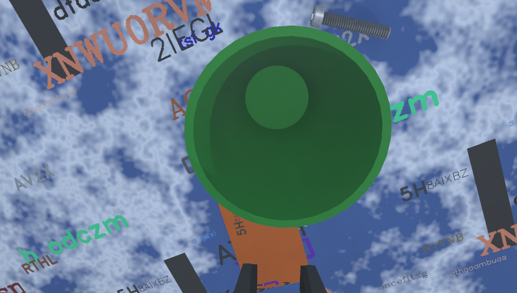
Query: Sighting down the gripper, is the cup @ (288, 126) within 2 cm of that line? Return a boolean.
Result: False
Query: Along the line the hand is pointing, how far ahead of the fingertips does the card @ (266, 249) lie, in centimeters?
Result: 9.7 cm along the approach axis.
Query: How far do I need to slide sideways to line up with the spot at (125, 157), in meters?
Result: Estimate: 0.109 m to the left.
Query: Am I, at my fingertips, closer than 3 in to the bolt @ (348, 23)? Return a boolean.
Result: False
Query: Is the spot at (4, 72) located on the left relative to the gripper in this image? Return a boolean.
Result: True
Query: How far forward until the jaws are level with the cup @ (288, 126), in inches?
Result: I'd say 3.5 in.
